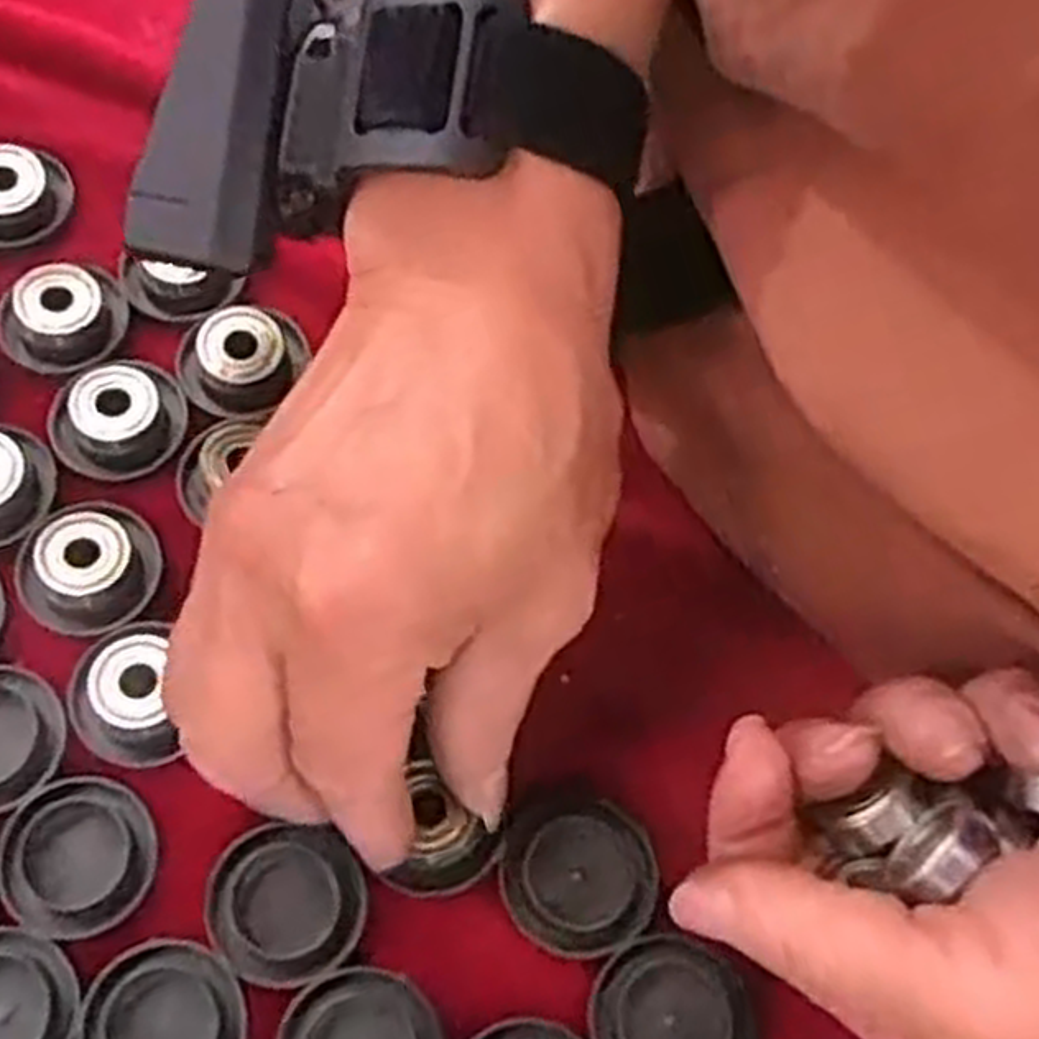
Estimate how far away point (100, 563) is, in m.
0.293
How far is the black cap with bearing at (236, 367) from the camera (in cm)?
32.2
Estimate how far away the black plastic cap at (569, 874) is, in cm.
27.3
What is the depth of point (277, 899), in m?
0.265
